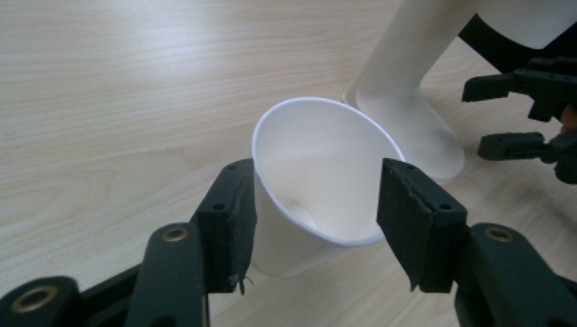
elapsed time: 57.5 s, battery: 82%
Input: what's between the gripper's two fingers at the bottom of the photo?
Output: a white cup is between the two fingers.
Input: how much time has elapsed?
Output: 57.5 s
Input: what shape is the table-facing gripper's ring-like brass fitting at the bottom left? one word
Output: round
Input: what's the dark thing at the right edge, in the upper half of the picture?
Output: it looks like another black gripper with two fingers.
Input: Let me check the distance from the spot seen at 408,89 to the spot at pixel 336,220. A rough figure will do. Spell it out.
Output: Twenty-one centimetres.
